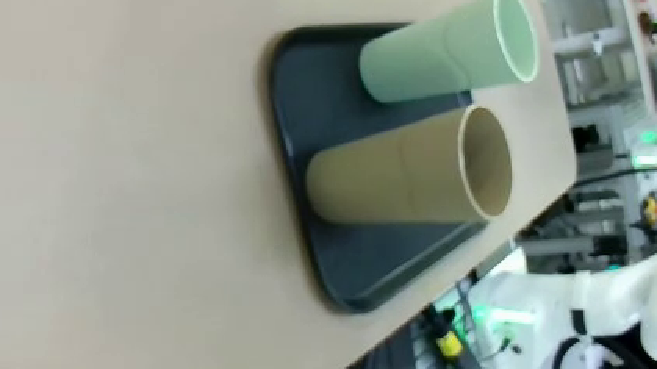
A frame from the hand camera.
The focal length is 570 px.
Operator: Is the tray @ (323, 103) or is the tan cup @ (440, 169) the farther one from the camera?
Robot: the tray
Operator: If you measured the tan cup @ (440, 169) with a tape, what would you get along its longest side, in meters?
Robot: 0.168 m
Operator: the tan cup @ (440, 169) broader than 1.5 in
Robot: yes
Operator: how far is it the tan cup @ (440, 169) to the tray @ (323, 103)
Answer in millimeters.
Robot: 168 mm
